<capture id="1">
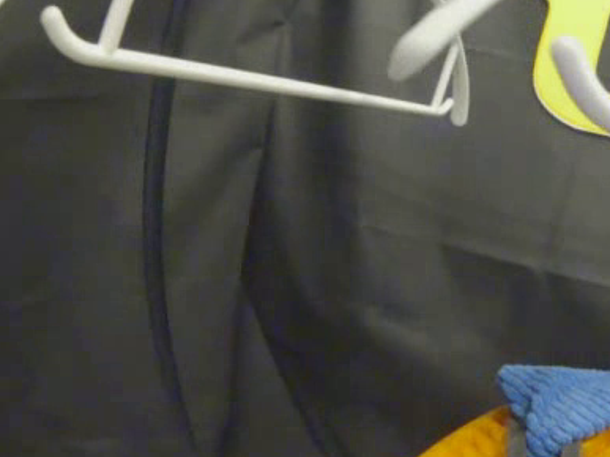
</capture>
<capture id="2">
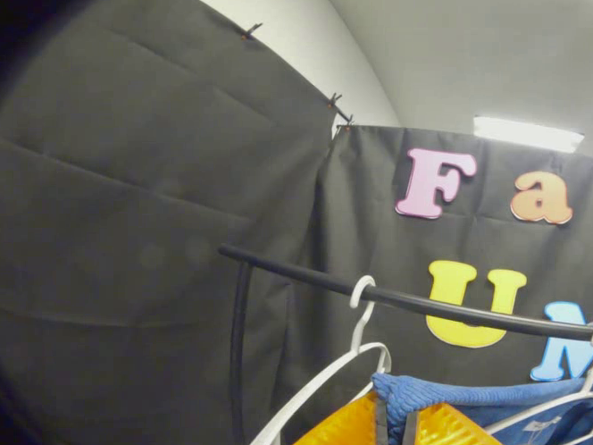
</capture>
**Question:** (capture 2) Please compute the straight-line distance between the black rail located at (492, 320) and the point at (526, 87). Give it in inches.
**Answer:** 100.8 in.

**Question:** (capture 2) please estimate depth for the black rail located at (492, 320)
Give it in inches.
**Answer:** 8.5 in.

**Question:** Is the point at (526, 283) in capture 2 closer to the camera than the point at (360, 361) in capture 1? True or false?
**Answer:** True.

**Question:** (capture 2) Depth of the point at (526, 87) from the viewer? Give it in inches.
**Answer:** 61.2 in.

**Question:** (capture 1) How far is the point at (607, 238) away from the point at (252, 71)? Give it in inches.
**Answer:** 29.0 in.

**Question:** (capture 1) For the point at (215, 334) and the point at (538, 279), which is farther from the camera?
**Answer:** The point at (215, 334).

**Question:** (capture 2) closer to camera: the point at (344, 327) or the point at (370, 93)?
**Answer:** The point at (344, 327).

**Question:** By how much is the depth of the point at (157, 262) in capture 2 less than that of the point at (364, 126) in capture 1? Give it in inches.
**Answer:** 6.1 in.

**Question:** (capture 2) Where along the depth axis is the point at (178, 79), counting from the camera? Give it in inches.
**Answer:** 30.0 in.

